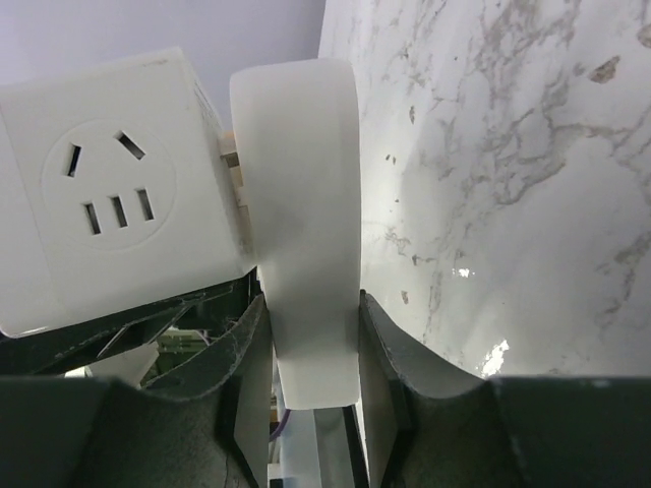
(1) Report the depth value at the surface at column 610, row 235. Roughly is fine.
Solution: 102 mm
(2) Which of the surface at column 440, row 158 and the surface at column 572, row 71 is at the greater distance from the camera?
Solution: the surface at column 440, row 158
(3) What depth does the camera see the surface at column 450, row 149 at? Roughly is fine.
Solution: 183 mm
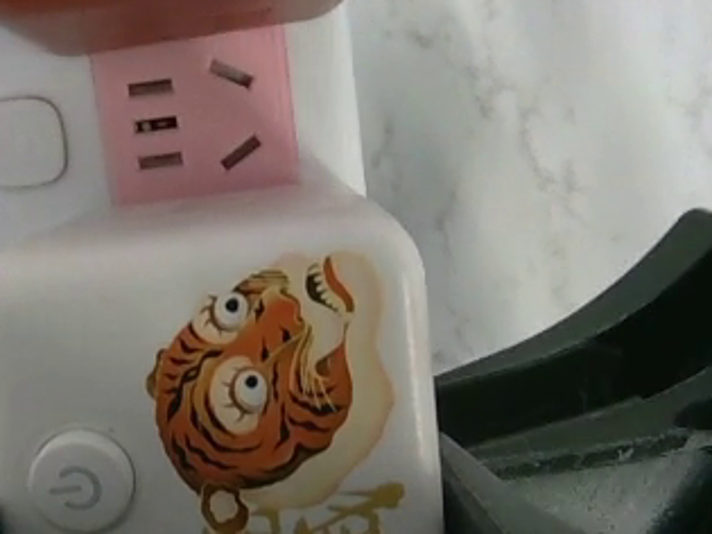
(4) Report the depth value at the surface at column 446, row 496. Roughly is fine.
Solution: 119 mm
(5) Which of the surface at column 378, row 96 and the surface at column 367, row 252 is at the greater distance from the camera?
Solution: the surface at column 378, row 96
(6) What depth does the camera see the surface at column 100, row 505 at? Roughly is fine.
Solution: 104 mm
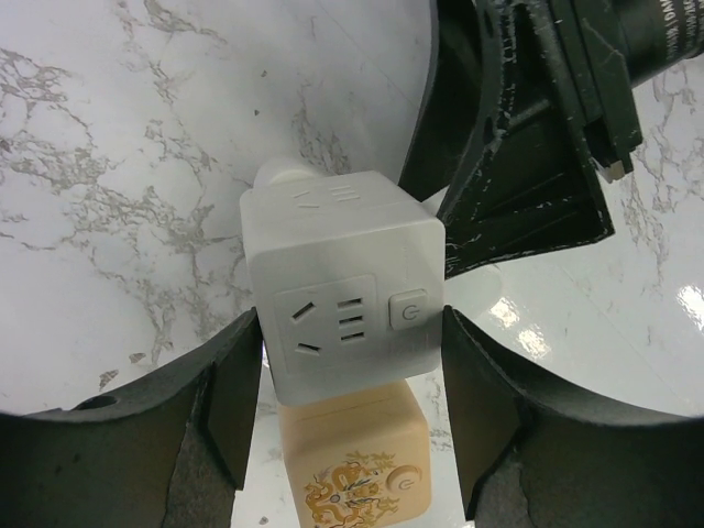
(7) Report the depth value at the surface at column 354, row 80. Roughly is fine.
Solution: 254 mm
(8) Which of the surface at column 199, row 449 and the surface at column 99, row 120 is at the greater distance from the camera?
Solution: the surface at column 99, row 120
(9) What depth does the camera see the surface at column 539, row 230 at? Roughly is fine.
Solution: 177 mm
